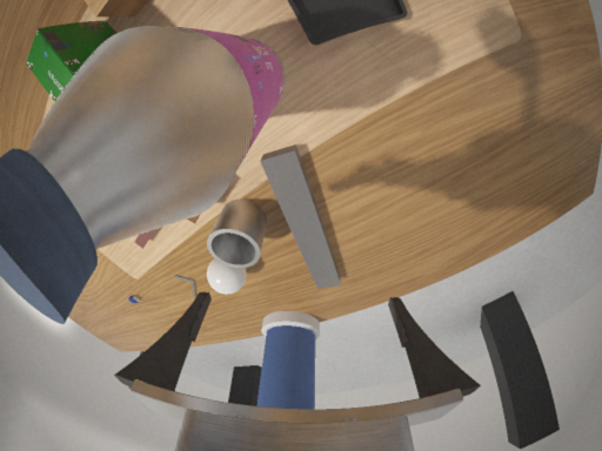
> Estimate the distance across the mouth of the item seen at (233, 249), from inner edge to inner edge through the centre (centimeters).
~3.8 centimeters
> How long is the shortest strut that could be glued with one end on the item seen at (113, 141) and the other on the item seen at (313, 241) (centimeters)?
~2.8 centimeters
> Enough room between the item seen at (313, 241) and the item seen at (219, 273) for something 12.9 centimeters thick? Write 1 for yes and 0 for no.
0
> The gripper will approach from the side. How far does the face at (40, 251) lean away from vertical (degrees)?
~0°
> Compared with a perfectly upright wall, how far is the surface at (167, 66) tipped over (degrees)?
~30°
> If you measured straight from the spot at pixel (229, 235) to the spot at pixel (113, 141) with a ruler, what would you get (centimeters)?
~19.9 centimeters
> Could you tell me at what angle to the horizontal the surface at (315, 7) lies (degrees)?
~0°
